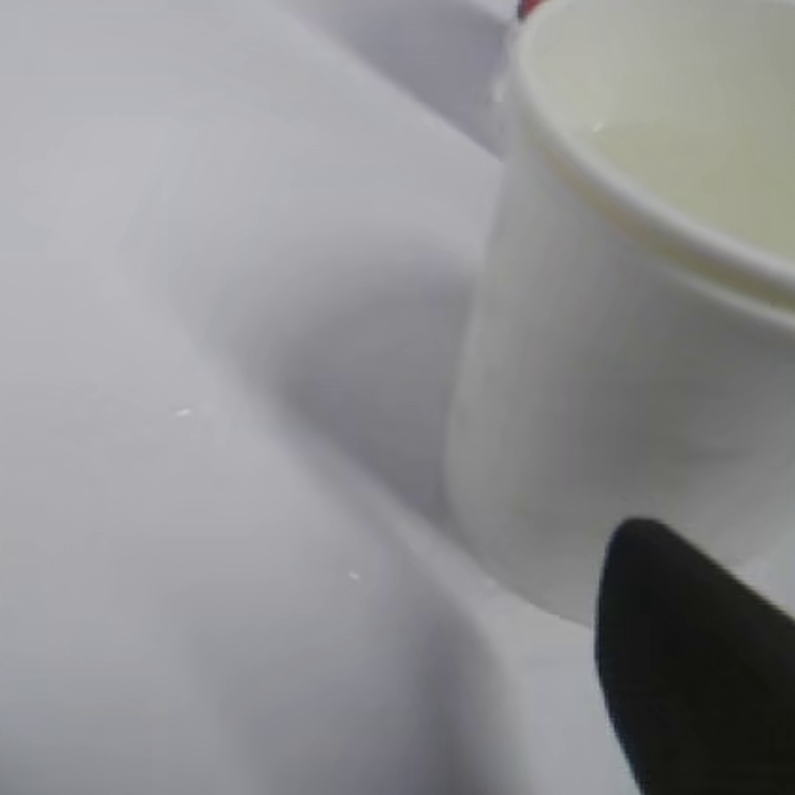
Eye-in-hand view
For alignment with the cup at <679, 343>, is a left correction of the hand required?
No

